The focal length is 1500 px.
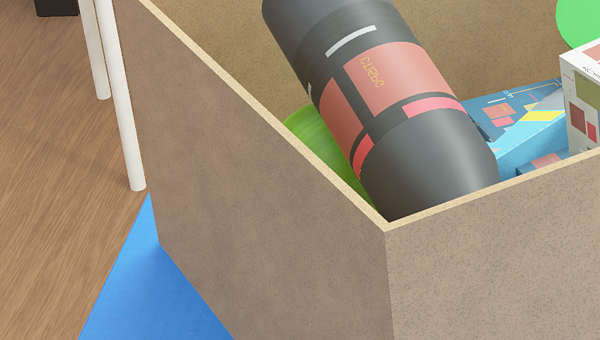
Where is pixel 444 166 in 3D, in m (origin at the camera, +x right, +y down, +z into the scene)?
(0.064, -0.001, 0.667)

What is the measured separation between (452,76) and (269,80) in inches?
4.85

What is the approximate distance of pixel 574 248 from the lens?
0.585 m

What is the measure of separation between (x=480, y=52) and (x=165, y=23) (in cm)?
25.6

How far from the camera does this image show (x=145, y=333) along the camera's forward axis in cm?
78.9

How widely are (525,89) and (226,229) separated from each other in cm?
20.3

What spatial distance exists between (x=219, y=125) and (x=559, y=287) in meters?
0.180

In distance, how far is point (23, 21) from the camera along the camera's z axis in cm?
334.1

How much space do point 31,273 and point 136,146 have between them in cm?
30.2

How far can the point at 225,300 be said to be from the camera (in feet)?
2.523

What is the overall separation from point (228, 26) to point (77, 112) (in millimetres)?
2152

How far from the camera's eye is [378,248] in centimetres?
54.8

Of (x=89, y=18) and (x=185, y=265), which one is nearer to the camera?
(x=185, y=265)

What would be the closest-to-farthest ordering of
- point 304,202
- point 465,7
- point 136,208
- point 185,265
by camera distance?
point 304,202
point 185,265
point 465,7
point 136,208

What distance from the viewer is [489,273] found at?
57.0 cm

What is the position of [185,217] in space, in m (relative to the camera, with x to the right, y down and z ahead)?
(-0.060, 0.025, 0.790)

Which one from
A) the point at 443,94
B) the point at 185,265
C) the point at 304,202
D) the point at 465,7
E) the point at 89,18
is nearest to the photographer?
the point at 304,202

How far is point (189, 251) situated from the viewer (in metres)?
0.806

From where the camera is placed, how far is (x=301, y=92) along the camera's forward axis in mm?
858

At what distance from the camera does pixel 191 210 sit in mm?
775

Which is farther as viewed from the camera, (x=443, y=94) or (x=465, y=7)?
(x=465, y=7)

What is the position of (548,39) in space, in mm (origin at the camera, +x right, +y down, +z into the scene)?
(153, -80, 922)

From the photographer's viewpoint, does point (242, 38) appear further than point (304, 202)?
Yes
